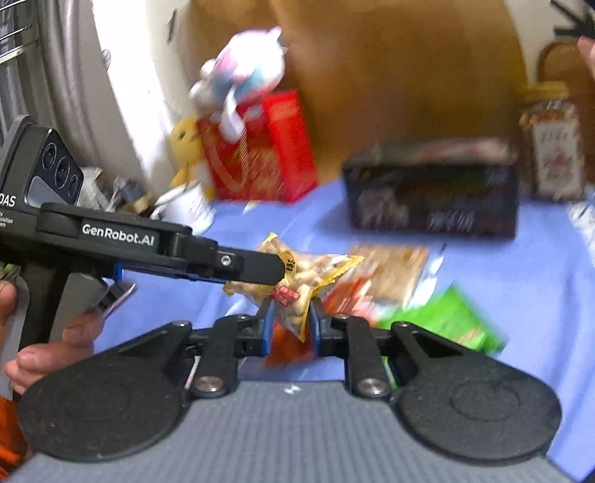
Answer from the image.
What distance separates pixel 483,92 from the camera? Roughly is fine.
about 12 inches
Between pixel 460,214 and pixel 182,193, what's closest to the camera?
pixel 460,214
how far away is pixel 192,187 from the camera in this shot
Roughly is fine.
about 19 inches
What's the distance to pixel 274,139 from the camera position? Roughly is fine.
about 17 inches
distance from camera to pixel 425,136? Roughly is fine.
about 16 inches
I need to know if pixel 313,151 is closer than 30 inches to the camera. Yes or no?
yes
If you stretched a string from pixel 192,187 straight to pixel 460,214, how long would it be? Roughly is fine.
about 17 inches
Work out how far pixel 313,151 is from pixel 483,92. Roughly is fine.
about 14 inches
